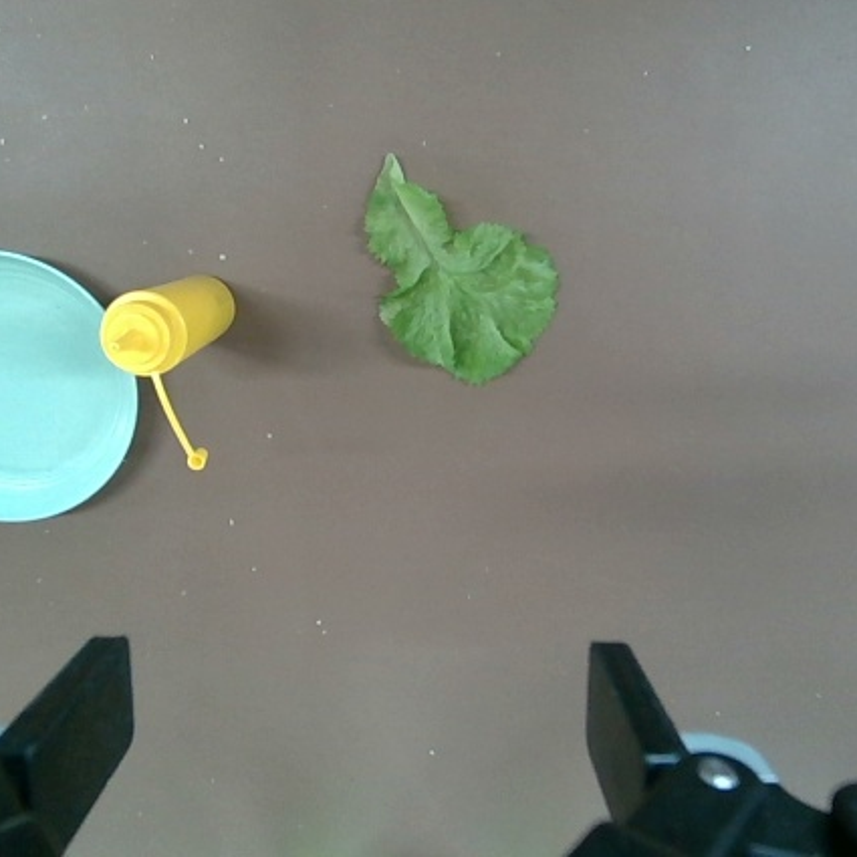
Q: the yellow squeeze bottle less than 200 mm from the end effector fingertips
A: nope
